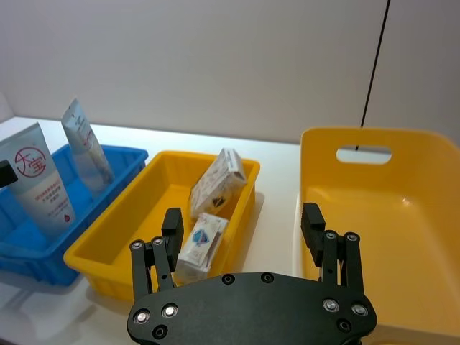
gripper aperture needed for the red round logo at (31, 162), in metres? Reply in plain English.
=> The red round logo at (31, 162) is roughly 0.032 metres across.
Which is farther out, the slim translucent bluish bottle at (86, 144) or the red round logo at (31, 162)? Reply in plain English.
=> Of the two, the slim translucent bluish bottle at (86, 144) and the red round logo at (31, 162), the farther is the slim translucent bluish bottle.
